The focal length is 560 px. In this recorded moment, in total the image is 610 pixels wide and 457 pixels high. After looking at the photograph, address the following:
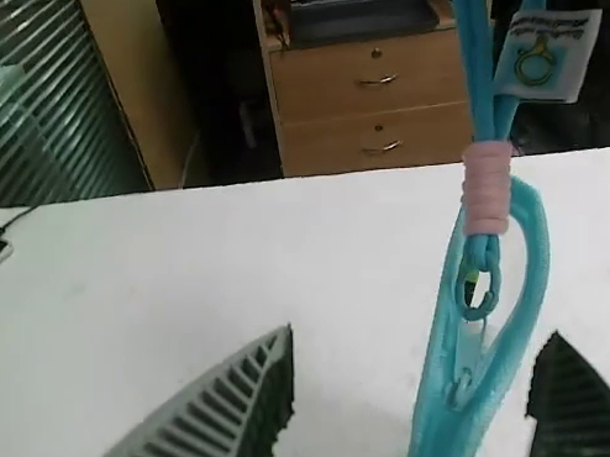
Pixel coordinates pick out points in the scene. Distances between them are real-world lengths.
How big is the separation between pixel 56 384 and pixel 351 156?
1090 millimetres

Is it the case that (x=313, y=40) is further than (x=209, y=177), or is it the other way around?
(x=209, y=177)

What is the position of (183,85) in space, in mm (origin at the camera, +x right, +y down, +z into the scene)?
(-359, -421, 1659)

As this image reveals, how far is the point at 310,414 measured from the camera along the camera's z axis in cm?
39.6

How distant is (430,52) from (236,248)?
0.919 m

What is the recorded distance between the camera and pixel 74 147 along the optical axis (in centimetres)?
108.5

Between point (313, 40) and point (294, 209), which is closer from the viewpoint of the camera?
point (294, 209)

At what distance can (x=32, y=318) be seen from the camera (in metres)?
0.522

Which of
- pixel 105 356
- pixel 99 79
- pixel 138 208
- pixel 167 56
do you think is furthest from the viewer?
pixel 167 56

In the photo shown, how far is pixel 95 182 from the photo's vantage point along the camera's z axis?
115.1cm

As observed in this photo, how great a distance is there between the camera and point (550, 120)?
1910 millimetres

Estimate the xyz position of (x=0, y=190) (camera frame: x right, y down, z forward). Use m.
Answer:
(-0.468, -0.058, 0.876)

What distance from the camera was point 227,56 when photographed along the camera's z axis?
5.880ft

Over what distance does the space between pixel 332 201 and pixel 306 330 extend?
0.181 meters

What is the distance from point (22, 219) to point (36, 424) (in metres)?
0.307

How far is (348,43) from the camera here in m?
1.271

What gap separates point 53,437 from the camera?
41.5cm

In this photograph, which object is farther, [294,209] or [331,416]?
[294,209]

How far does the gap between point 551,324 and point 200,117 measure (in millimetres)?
1528

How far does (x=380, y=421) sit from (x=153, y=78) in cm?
123.4

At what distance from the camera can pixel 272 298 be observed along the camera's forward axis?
0.494m

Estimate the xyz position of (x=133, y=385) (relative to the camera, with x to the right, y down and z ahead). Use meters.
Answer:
(-0.133, 0.123, 0.441)

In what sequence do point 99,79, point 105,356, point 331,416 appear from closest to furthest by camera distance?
point 331,416 < point 105,356 < point 99,79
